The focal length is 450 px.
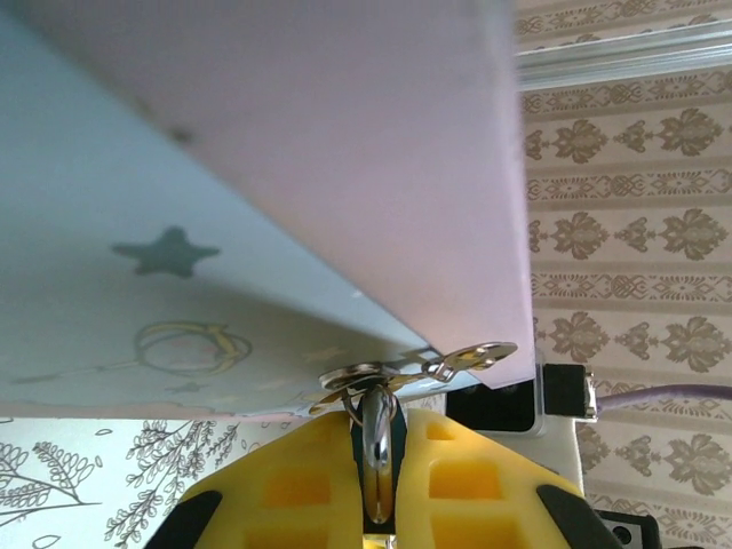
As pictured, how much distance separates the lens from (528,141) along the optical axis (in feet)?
2.201

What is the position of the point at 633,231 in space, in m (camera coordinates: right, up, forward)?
(0.355, 0.059, 0.596)

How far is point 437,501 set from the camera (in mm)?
61

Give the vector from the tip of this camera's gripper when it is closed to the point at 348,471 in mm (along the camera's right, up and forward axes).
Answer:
(-5, 4, -25)

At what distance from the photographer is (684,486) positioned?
52.5cm

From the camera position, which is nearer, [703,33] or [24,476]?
[24,476]

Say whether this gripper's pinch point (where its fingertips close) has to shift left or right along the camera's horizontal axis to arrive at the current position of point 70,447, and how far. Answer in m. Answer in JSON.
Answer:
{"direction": "left", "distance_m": 0.081}

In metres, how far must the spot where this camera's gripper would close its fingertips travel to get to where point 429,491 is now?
0.030

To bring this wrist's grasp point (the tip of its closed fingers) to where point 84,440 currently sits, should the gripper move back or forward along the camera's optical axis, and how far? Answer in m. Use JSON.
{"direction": "forward", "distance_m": 0.026}

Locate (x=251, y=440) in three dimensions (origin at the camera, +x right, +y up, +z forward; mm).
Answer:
(-51, -71, 189)

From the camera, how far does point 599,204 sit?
61.8cm

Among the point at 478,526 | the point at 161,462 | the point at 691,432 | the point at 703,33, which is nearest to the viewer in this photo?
the point at 478,526

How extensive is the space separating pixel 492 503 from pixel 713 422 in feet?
2.058

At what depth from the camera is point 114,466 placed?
129 millimetres

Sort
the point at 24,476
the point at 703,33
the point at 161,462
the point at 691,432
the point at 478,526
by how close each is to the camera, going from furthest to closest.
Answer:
the point at 703,33, the point at 691,432, the point at 161,462, the point at 24,476, the point at 478,526

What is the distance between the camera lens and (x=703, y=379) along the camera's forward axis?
0.537 meters

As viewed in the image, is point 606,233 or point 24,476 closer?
point 24,476

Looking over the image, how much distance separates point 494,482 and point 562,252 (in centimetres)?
61.4

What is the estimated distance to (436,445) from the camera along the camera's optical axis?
0.077 metres

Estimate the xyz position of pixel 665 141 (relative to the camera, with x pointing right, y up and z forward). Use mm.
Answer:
(403, 183, 602)

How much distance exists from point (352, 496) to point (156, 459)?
0.108 meters

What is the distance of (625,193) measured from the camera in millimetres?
609

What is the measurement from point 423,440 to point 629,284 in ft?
1.993

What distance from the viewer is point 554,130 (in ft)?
2.166

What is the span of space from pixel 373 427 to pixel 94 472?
98 millimetres
